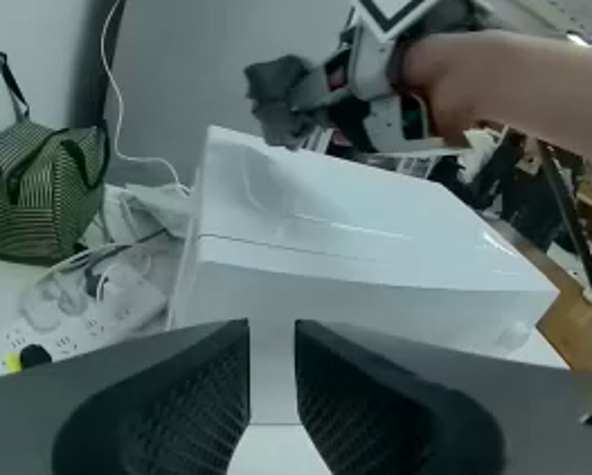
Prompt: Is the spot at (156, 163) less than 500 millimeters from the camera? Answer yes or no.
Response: no

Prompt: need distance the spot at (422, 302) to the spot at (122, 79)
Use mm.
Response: 671 millimeters

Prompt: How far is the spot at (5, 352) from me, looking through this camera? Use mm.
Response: 314 millimeters

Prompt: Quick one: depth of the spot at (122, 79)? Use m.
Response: 0.596 meters

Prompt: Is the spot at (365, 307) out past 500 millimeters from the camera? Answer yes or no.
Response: no

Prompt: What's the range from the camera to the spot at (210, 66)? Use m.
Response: 0.635 meters

